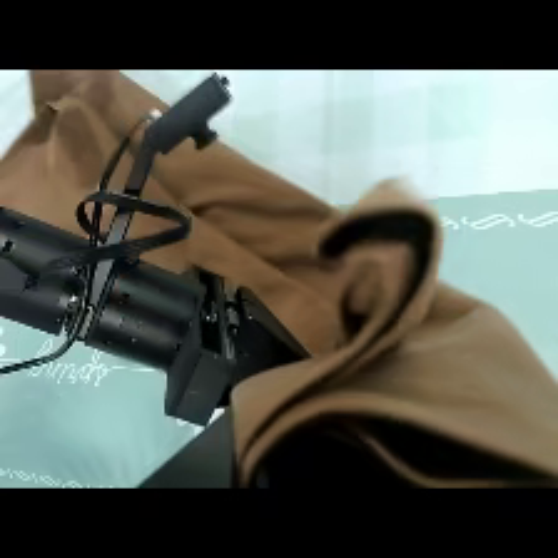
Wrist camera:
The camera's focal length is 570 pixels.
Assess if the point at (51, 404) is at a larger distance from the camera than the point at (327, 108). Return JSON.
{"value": true}
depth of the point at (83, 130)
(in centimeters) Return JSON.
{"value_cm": 50.2}
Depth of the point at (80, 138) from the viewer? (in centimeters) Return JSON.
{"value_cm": 50.6}
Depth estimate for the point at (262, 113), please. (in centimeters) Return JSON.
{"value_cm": 47.4}
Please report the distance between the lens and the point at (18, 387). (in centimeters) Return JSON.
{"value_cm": 58.5}
